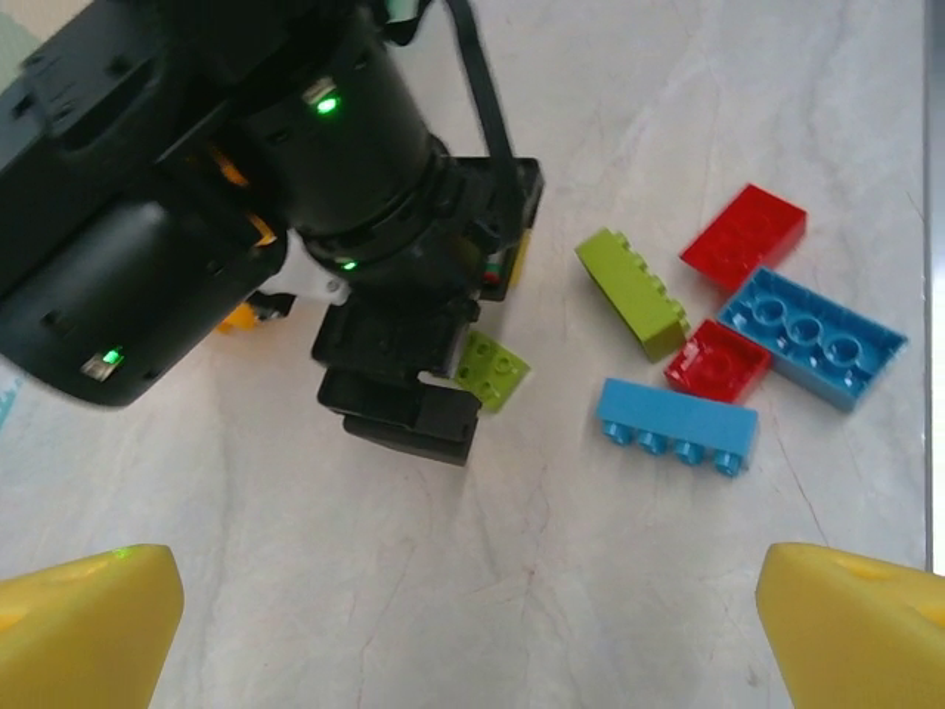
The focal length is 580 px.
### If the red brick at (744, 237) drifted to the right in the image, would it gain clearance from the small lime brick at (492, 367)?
Yes.

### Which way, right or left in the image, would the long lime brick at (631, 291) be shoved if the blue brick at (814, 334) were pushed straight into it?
Left.

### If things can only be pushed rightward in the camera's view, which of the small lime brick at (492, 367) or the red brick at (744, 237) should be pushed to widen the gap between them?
The red brick.

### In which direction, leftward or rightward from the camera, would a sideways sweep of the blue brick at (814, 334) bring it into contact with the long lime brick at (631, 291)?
Leftward.

